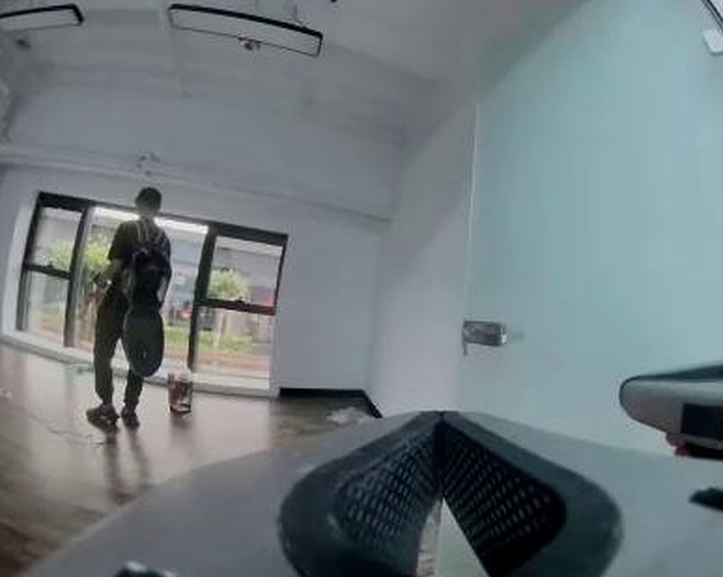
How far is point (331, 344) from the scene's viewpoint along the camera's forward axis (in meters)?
3.217

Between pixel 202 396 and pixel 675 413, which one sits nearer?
pixel 675 413

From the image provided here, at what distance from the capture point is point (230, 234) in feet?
10.301

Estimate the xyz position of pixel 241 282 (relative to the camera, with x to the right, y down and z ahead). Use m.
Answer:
(-1.358, -0.054, 3.223)

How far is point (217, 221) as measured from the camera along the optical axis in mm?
3028

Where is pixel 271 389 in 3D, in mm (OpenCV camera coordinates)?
(-1012, 1107, 3111)

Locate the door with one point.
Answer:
(619, 223)

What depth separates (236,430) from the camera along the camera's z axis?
219.0cm

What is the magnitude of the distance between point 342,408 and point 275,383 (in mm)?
806

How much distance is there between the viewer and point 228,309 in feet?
10.511

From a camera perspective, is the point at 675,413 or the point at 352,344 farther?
the point at 352,344

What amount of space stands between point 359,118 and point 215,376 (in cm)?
334.0

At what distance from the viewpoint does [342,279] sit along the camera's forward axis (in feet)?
10.582

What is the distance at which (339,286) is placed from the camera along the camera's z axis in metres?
3.223

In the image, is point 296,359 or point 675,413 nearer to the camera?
point 675,413

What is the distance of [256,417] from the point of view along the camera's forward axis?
97.87 inches

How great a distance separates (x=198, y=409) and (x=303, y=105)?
10.686 ft

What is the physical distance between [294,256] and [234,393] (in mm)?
1610
